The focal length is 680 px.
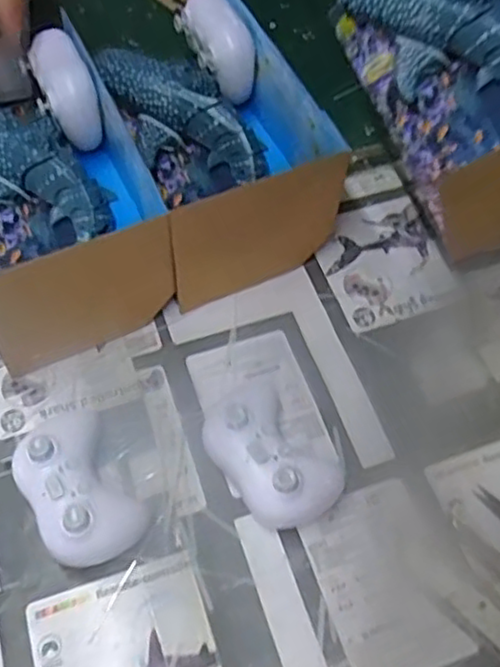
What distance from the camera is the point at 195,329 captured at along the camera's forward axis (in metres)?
0.597

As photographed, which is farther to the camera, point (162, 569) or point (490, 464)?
point (490, 464)

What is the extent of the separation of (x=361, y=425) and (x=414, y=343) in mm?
96

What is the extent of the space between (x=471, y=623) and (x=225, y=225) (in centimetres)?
36.2

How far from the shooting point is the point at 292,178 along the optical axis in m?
0.581

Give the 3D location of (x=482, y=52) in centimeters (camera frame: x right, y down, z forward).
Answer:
(18.7, -22.6, 54.5)

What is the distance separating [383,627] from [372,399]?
176 mm

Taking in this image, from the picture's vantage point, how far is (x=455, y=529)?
0.505m

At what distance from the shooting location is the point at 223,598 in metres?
0.480

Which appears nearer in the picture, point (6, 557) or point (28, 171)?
point (6, 557)

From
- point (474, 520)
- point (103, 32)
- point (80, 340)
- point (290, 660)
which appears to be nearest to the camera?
point (290, 660)

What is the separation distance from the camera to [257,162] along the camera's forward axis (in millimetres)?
619

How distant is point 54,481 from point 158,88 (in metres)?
0.370

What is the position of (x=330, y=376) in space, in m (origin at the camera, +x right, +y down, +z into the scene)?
(0.068, 0.036, 0.576)

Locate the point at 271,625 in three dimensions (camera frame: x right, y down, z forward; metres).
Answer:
(0.015, 0.203, 0.473)

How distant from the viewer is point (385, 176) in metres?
0.686

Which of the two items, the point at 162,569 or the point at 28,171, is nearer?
the point at 162,569

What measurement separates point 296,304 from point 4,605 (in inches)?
13.15

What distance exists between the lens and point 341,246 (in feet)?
2.113

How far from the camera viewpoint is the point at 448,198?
777 mm

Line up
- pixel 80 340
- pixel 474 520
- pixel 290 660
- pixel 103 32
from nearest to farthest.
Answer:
pixel 290 660 → pixel 474 520 → pixel 80 340 → pixel 103 32

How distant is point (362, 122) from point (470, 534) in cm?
43.5

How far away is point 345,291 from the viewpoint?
0.620m
